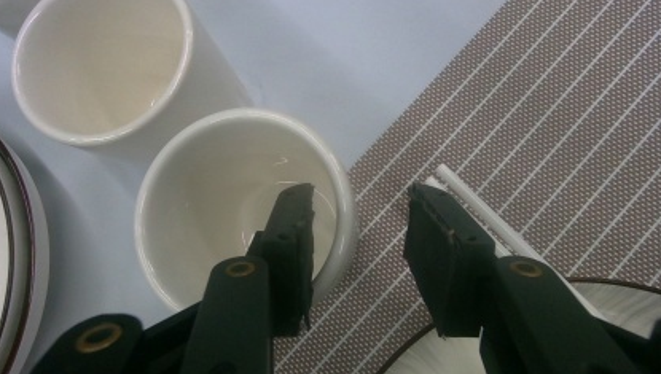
(1) Tell me the distance between the camera and the brown striped woven placemat at x=550, y=116. Reply in plain English.
Solution: About 16.0 centimeters.
(2) Along the viewing direction, how far away is the spot at x=279, y=54? Reply in plain English.
Solution: 17.9 centimeters, roughly.
(3) Which one's further back, the spot at x=18, y=151 or the spot at x=510, y=161? Reply in plain English.
Solution: the spot at x=18, y=151
(4) Of the spot at x=314, y=362 and the spot at x=191, y=110, which sits deeper in the scene? Reply in plain English.
Solution: The more distant is the spot at x=314, y=362.
